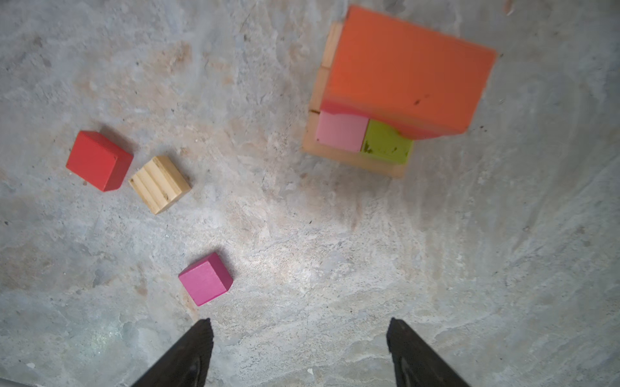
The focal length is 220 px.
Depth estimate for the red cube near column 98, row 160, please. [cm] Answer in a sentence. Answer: The z-distance from the camera to the red cube near column 98, row 160 is 15.6 centimeters.
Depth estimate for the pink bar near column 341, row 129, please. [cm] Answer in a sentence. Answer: The z-distance from the camera to the pink bar near column 341, row 129 is 13.2 centimeters.
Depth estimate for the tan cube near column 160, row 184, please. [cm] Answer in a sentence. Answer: The z-distance from the camera to the tan cube near column 160, row 184 is 16.0 centimeters.
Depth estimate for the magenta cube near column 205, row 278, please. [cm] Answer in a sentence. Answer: The z-distance from the camera to the magenta cube near column 205, row 278 is 17.4 centimeters.
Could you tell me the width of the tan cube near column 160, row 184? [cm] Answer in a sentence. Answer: The span of the tan cube near column 160, row 184 from edge to edge is 3.2 centimeters.
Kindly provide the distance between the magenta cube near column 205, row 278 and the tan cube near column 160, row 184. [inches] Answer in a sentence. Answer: The segment joining the magenta cube near column 205, row 278 and the tan cube near column 160, row 184 has a length of 3.0 inches.
